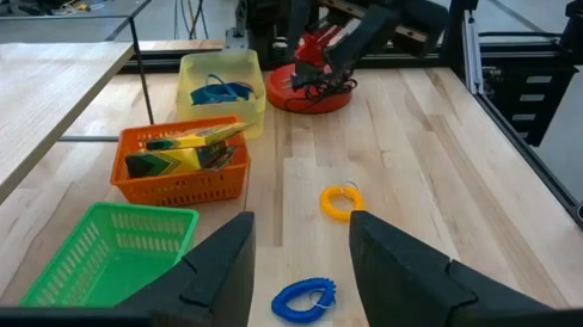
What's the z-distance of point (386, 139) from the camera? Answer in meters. 0.569m from the camera.
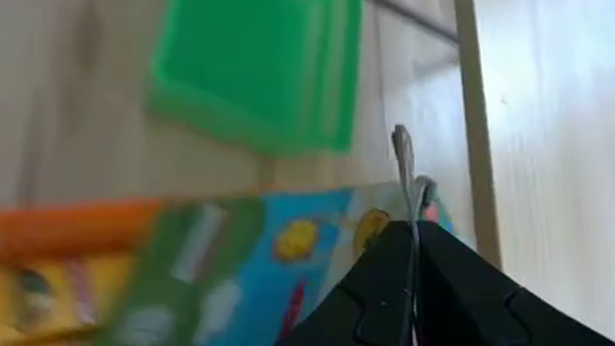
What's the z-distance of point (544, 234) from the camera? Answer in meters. 0.224m from the camera.
